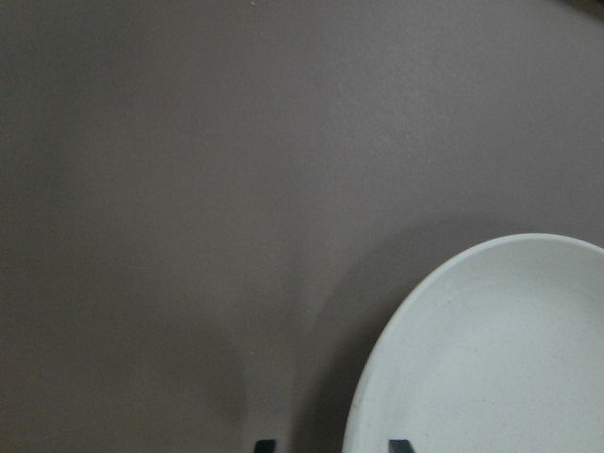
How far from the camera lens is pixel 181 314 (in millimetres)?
174

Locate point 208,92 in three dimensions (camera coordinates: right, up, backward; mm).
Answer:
(-42, 62, -198)

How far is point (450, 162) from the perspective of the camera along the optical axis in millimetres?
222

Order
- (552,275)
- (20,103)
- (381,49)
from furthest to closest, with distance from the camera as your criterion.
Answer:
(381,49)
(552,275)
(20,103)

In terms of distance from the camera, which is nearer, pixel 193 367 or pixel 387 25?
pixel 193 367

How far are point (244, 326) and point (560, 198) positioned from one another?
17.9cm

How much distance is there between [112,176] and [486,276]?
0.545 ft

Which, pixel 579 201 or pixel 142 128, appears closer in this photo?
pixel 142 128

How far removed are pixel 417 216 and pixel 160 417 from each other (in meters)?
0.140

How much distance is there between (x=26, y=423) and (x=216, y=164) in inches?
4.70

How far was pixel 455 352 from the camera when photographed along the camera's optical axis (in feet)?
0.643

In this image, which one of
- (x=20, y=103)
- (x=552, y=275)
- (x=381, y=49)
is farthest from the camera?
(x=381, y=49)

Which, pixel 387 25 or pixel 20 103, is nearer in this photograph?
pixel 20 103

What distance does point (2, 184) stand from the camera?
16.8 cm

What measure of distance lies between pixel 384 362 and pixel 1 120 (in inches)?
7.02

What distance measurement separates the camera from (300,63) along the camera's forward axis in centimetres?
21.3

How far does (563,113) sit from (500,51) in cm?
5.1

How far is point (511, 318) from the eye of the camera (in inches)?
8.14

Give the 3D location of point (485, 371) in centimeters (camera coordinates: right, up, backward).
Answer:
(8.3, -6.5, -19.9)

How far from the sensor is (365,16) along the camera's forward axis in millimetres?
228

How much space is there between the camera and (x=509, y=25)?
25.2 centimetres

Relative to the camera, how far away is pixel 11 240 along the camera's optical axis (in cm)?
16.5

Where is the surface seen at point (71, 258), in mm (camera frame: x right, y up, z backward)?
(-89, -11, -168)
